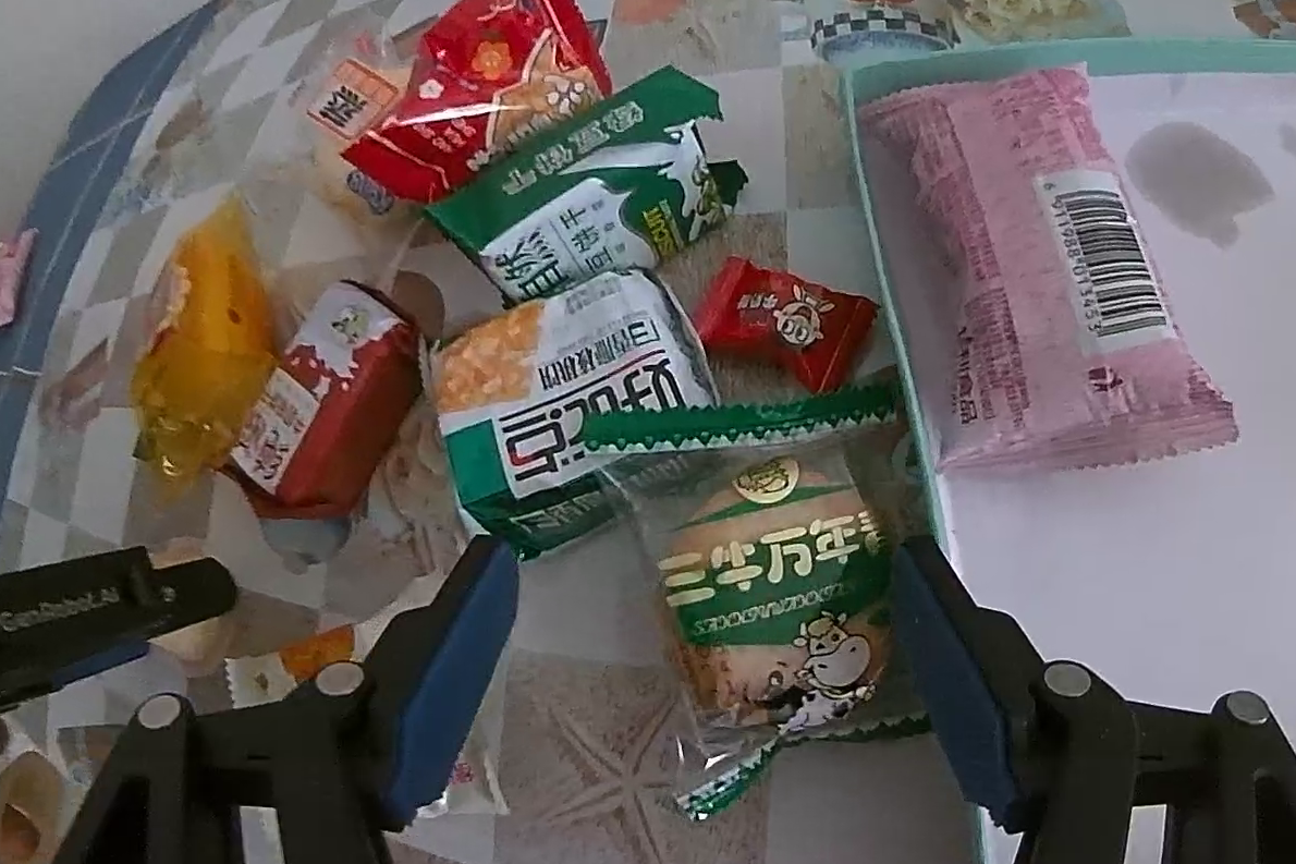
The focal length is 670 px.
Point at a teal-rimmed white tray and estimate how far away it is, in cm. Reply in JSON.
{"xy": [1231, 624], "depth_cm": 11.2}
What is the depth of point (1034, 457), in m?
0.123
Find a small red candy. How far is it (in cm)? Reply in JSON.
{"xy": [784, 319], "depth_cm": 15.4}
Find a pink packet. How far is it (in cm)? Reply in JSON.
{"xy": [1046, 265], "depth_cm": 11.9}
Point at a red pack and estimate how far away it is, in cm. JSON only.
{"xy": [490, 80], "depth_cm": 15.7}
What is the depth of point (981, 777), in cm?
6.5
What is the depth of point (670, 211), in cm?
17.2
